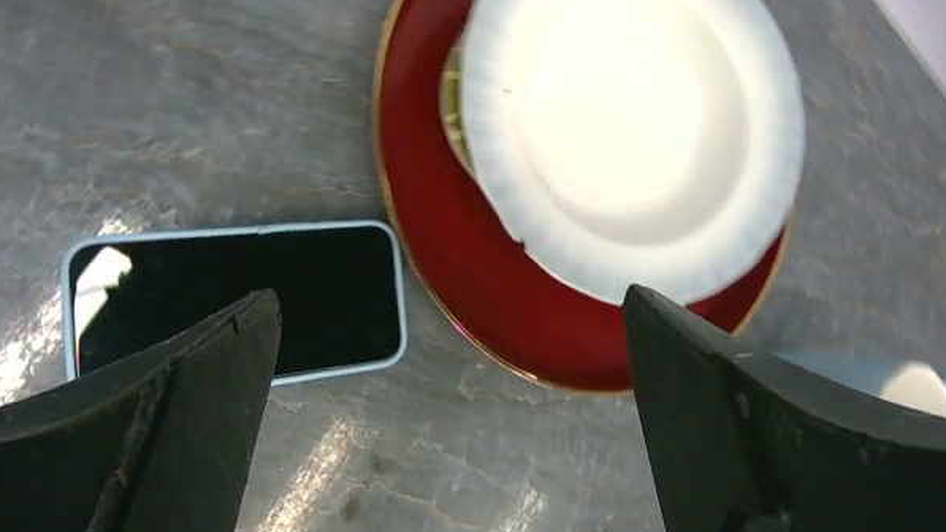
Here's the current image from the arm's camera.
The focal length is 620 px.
How far must the arm move sideways so the gripper is aligned with the phone at x=133, y=288, in cm? Use a full sentence.
The TCP must translate sideways to align with the phone at x=133, y=288, by 13.9 centimetres to the left.
What is the remaining forward travel for the fingers to reach the phone at x=133, y=288, in cm? Use a full sentence.
Measured along the approach axis, the fingertips are short of the phone at x=133, y=288 by 7.0 centimetres.
